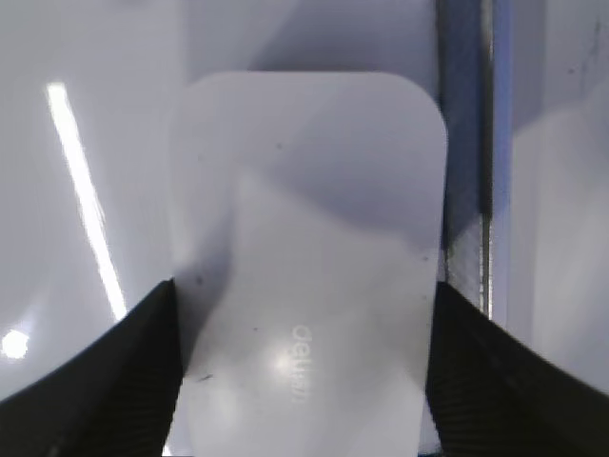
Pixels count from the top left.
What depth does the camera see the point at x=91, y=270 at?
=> Approx. 176mm.
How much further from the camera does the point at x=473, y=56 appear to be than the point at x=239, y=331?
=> Approx. 20mm.
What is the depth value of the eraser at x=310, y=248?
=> Approx. 104mm.
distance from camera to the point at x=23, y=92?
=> Approx. 153mm.
